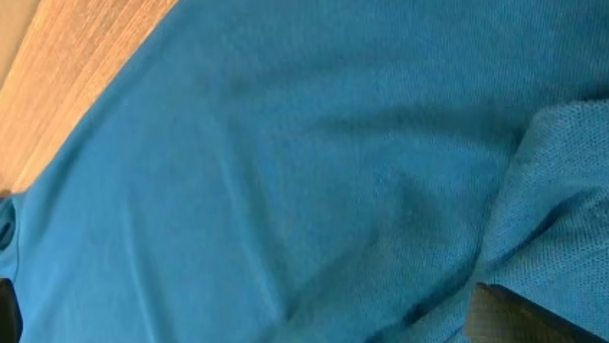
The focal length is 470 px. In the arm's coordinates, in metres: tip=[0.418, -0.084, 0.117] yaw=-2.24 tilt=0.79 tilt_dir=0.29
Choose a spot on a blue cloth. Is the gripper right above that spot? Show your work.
Blue cloth: at (403, 120)
Where the gripper would land: (448, 218)
Offset right in the picture ≈ -0.019 m
Offset up in the picture ≈ 0.041 m
Picture right, in the arm's axes = (cos(yaw), sin(yaw)) = (cos(-2.24), sin(-2.24)) = (-0.620, -0.784)
Picture up, in the arm's axes = (-sin(yaw), cos(yaw)) = (0.784, -0.620)
Move = offset right × picture right + offset up × picture up = -0.019 × (-0.620, -0.784) + 0.041 × (0.784, -0.620) = (0.044, -0.011) m
Target = tip + move = (0.418, -0.084) + (0.044, -0.011) = (0.462, -0.095) m
Length of the move = √(0.044² + (-0.011)²) = 0.045 m
Lined up (within 0.02 m)? 0.045 ≥ 0.02, so no
